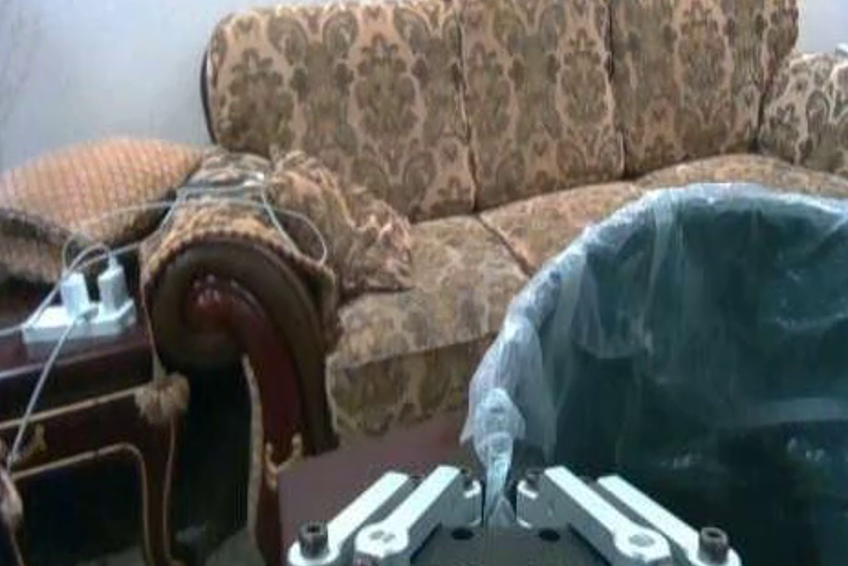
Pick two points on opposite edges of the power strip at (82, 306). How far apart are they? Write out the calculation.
True size ~ 22.2 cm
Endpoints: (22, 325), (126, 294)
Apparent size = sqrt((126 - 22)**2 + (325 - 294)**2) = 109 px
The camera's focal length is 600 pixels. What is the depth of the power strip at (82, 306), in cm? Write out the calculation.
Depth = focal length * true size / apparent size = 600 * 22.2 / 109 = 122.2 cm
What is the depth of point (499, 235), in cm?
174.9
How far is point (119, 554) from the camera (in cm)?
146.8
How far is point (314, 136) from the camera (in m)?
1.745
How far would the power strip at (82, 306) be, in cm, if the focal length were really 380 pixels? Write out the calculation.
Depth = focal length * true size / apparent size = 380 * 22.2 / 109 = 77.4 cm
